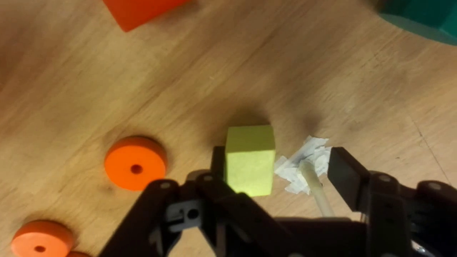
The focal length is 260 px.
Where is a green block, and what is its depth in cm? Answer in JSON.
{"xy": [250, 145], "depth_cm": 14.9}
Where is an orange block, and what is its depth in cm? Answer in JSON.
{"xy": [132, 11], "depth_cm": 10.1}
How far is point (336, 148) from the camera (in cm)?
15.8
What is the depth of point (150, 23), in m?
0.129
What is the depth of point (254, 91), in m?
0.154
